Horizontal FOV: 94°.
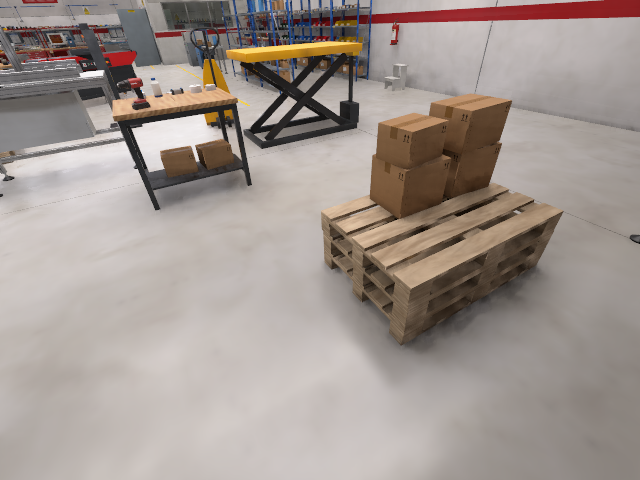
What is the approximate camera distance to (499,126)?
1.807 m

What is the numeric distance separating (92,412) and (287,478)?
3.118 ft

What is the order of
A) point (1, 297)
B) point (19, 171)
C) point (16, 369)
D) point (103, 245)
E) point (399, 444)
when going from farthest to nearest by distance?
point (19, 171) → point (103, 245) → point (1, 297) → point (16, 369) → point (399, 444)

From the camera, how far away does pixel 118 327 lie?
1.743 meters

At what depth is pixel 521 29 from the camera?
4.807 m

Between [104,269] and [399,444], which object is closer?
[399,444]

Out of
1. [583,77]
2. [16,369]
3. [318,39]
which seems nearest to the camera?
[16,369]

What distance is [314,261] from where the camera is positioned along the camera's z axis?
214.6 cm

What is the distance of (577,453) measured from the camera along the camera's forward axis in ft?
3.805

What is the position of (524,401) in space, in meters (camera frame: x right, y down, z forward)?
(0.907, 0.717, 1.322)

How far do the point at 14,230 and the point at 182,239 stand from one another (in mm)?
1617

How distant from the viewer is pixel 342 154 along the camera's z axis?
3812 mm

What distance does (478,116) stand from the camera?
164.5cm

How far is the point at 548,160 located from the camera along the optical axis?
339.8cm

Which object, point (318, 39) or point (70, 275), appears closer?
point (70, 275)

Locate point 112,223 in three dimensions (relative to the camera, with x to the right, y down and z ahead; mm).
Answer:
(-1869, -149, 2684)

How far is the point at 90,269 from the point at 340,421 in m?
2.059

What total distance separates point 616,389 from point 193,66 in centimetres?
1555.4

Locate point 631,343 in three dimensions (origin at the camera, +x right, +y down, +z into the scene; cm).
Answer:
(159.6, 53.0, 152.6)

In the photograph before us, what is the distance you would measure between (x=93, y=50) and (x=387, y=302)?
5906 mm

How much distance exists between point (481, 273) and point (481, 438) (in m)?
0.777

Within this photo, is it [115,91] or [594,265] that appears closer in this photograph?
[594,265]

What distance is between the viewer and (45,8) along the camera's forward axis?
13904mm
